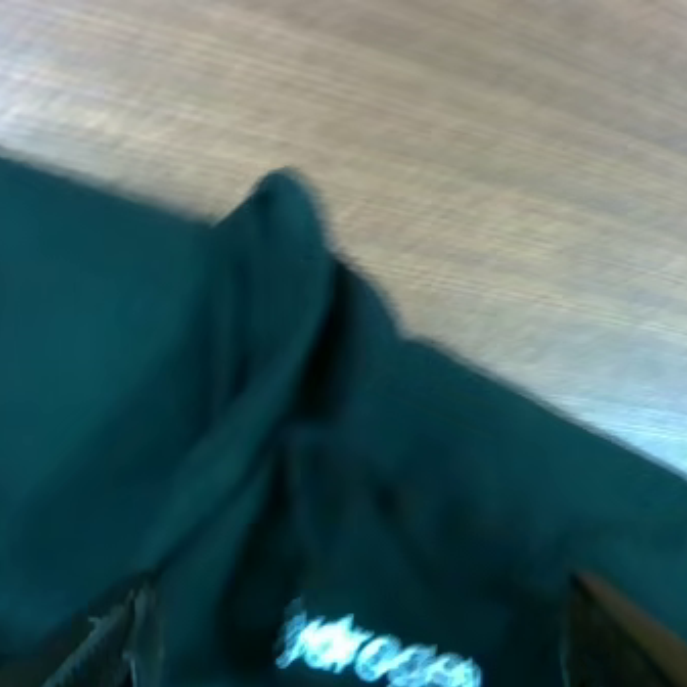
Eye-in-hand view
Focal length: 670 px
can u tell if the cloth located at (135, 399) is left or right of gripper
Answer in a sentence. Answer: The cloth located at (135, 399) lies to the gripper's left.
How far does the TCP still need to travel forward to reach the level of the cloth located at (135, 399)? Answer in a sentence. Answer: Only counting the approach direction, the cloth located at (135, 399) is forward of the fingertip plane by 9.3cm.
